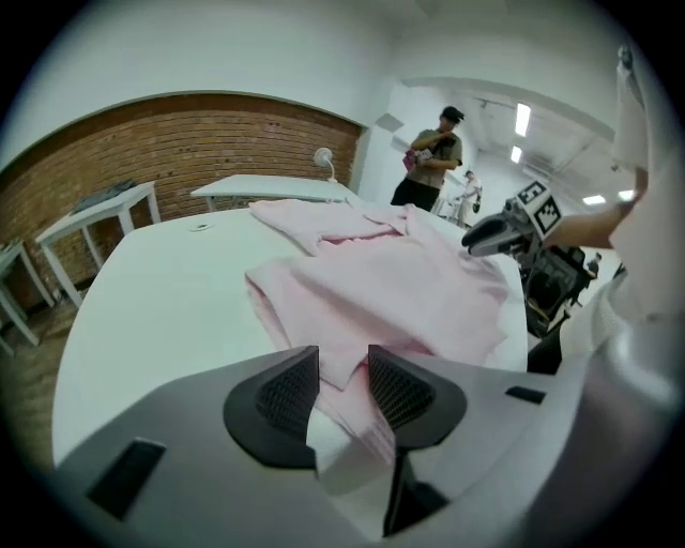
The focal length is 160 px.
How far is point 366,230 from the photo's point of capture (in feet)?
1.102

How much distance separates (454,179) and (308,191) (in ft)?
17.534

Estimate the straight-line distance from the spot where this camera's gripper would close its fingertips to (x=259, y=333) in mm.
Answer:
85

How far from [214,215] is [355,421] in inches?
17.28

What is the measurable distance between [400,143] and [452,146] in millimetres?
1246

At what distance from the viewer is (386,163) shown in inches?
83.84

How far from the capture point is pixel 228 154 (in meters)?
1.048

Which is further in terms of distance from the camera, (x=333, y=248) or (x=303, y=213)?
(x=303, y=213)

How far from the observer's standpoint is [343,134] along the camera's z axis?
62.01 inches

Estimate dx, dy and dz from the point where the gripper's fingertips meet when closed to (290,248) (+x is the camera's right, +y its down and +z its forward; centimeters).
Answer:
(-9.1, -8.9, 13.7)

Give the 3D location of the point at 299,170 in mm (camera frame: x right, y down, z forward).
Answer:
(-475, -1090, 1561)

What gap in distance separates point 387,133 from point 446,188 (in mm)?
3463

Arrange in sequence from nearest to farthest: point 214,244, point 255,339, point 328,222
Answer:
1. point 255,339
2. point 214,244
3. point 328,222

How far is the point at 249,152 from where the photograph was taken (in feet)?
3.785

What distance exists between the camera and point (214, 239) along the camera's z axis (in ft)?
0.761

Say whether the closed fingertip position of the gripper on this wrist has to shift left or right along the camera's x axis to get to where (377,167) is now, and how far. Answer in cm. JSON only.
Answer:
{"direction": "right", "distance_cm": 44.7}

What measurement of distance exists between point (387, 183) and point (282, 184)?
2208 millimetres

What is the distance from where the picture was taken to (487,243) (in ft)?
0.763

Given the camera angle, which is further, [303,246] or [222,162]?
[222,162]

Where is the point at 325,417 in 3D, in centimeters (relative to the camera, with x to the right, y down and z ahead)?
(-1.2, 10.1, 8.9)

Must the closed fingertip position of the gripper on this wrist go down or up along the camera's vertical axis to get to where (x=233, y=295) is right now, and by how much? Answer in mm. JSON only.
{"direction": "up", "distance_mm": 26}

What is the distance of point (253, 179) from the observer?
842 millimetres

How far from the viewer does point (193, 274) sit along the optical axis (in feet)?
0.533

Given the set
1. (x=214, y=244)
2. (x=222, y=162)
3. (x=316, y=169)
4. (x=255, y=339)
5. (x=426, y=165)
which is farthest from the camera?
(x=316, y=169)

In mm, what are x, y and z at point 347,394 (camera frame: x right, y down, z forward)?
(3, 93, 105)

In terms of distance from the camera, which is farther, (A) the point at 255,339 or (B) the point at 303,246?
(B) the point at 303,246

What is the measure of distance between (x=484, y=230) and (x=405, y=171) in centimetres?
292.6
